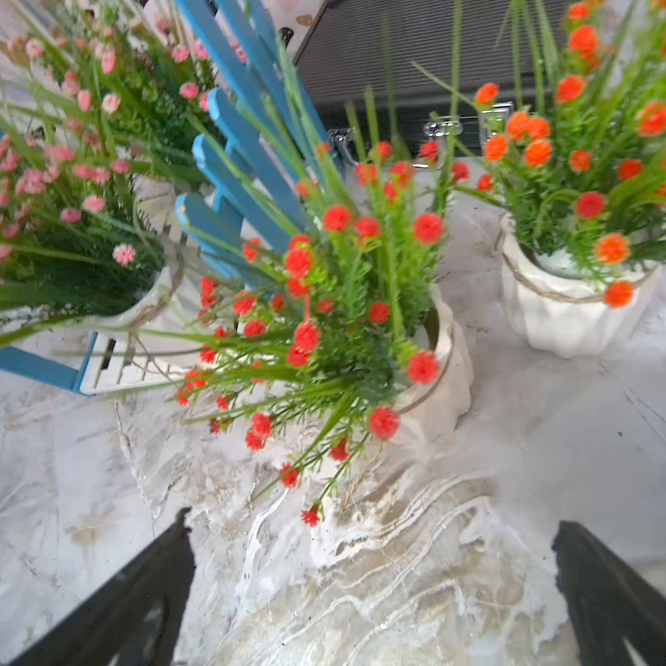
Question: What is the current distance between the fingertips and the neighbour pot seen at 559,313?
Answer: 6 inches

